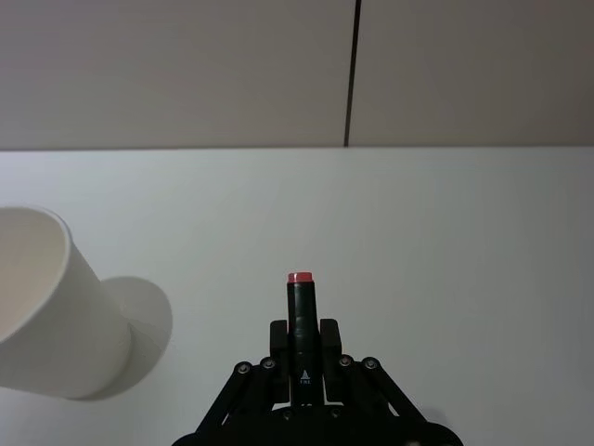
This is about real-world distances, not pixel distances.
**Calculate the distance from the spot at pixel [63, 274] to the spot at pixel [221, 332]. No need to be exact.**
My estimate is 5 inches.

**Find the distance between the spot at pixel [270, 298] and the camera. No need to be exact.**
The spot at pixel [270, 298] sits about 11 inches away.

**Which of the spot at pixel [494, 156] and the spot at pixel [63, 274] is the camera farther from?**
Looks like the spot at pixel [494, 156].

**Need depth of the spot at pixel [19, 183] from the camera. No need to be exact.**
The depth is 15 inches.

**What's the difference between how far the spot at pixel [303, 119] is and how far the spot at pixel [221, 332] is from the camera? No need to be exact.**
Close to 3 inches.

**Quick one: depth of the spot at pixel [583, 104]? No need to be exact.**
Roughly 13 inches.

